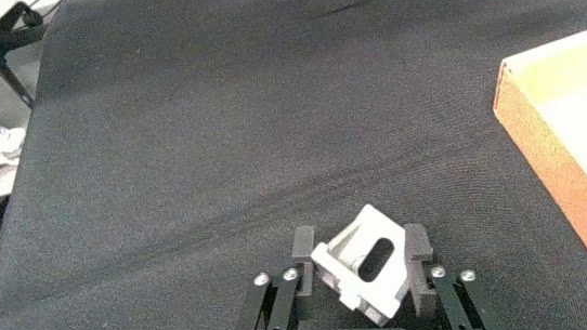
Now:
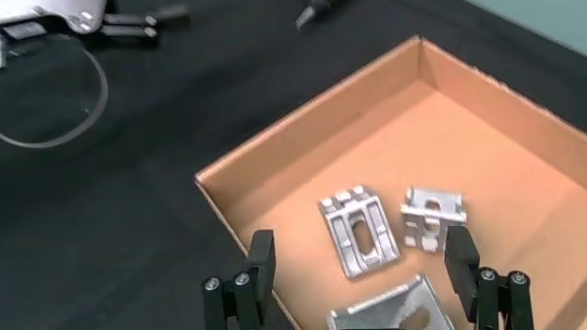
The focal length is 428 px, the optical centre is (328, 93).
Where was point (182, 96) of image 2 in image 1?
out of view
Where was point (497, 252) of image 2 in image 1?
out of view
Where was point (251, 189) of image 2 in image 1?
[543, 99]
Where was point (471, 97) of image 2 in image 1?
out of view
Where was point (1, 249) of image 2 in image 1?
[249, 88]
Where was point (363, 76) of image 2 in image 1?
out of view
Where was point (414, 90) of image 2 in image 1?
out of view
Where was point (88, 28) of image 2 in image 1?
out of view
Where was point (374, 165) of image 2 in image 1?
out of view
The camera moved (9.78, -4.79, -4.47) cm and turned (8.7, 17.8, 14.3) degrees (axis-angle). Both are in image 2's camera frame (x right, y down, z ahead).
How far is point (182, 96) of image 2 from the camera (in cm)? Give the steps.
Same point in image 1: out of view, so can't triangulate
Estimated depth: about 38.0 cm
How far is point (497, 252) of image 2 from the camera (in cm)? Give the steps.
Same point in image 1: out of view, so can't triangulate
Estimated depth: about 25.4 cm
